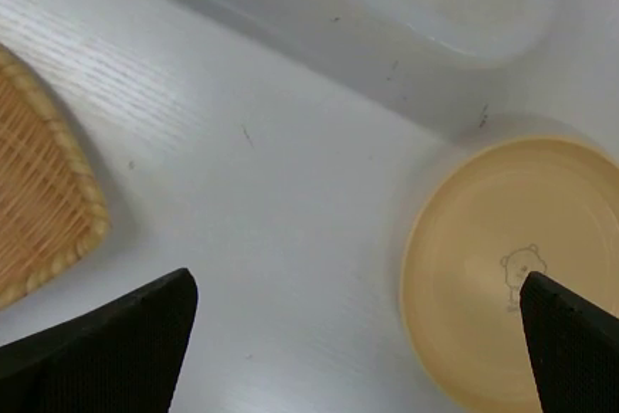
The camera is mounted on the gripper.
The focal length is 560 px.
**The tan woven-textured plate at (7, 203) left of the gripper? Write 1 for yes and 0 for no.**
1

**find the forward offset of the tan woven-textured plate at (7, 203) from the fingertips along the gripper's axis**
~11.5 cm.

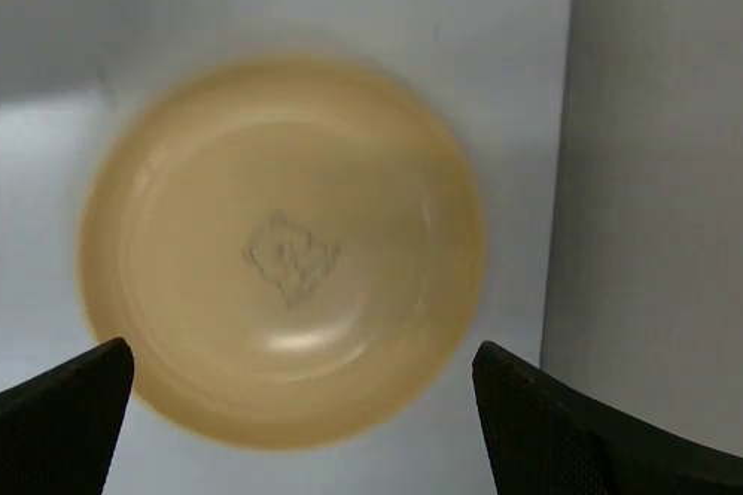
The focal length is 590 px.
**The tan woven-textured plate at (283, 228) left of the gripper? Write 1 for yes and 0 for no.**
1

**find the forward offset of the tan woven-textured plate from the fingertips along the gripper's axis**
~13.1 cm.

